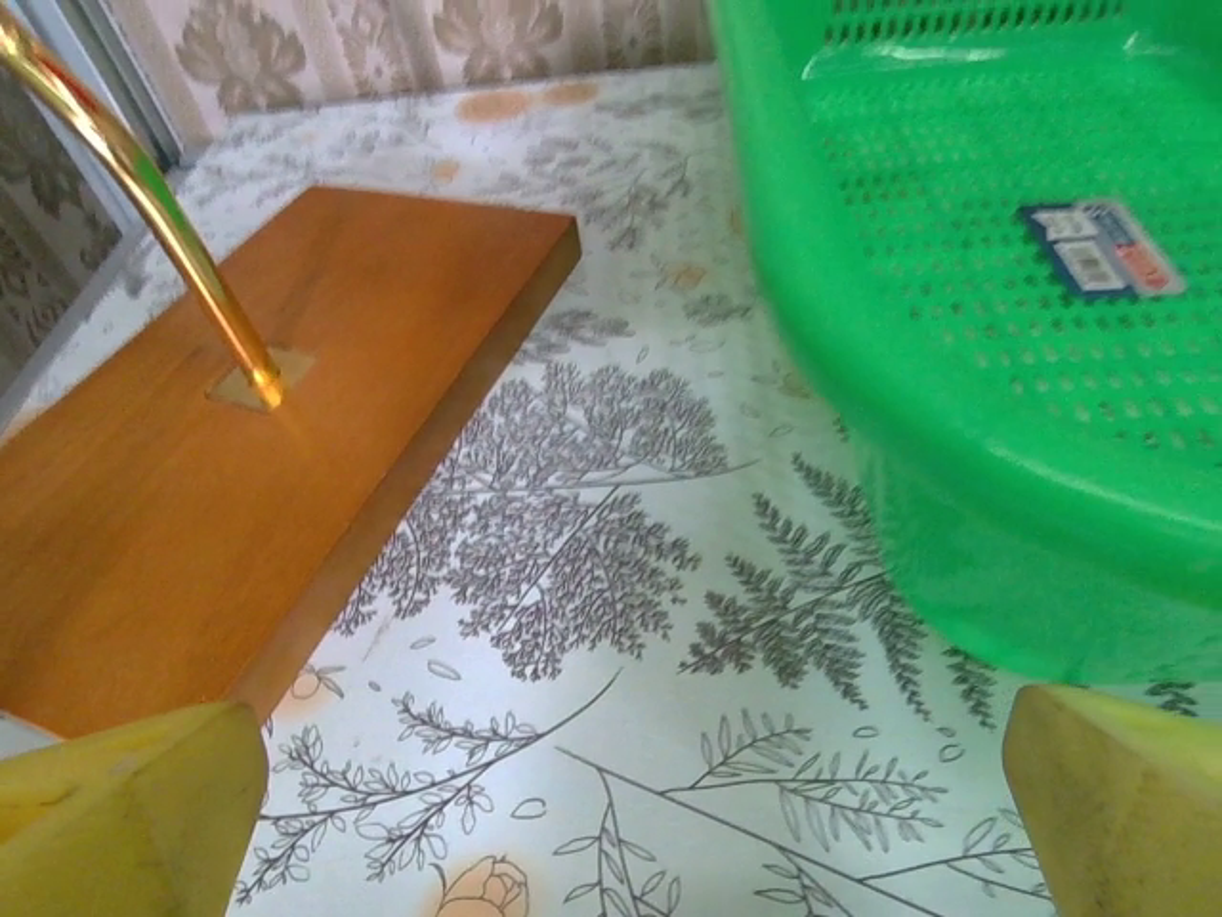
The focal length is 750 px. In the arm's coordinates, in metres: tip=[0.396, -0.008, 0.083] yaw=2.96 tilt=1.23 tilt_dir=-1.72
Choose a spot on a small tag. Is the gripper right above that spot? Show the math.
Small tag: pixel (1096, 243)
Going straight down, the gripper lands at: (662, 880)
Gap right in the image: about 0.155 m
Gap up in the image: about 0.184 m
Image right, in the arm's axes = (cos(yaw), sin(yaw)) = (cos(2.96), sin(2.96)) = (-0.984, 0.181)
Image up, in the arm's axes = (-sin(yaw), cos(yaw)) = (-0.181, -0.984)
Move = gap right * image right + gap up * image up = 0.155 * (-0.984, 0.181) + 0.184 * (-0.181, -0.984) = (-0.186, -0.153) m
New position = tip + move = (0.396, -0.008) + (-0.186, -0.153) = (0.210, -0.161) m
Distance to move = sqrt((-0.186)^2 + (-0.153)^2) = 0.241 m
Lined up (within 0.02 m)? 0.241 >= 0.02, so no
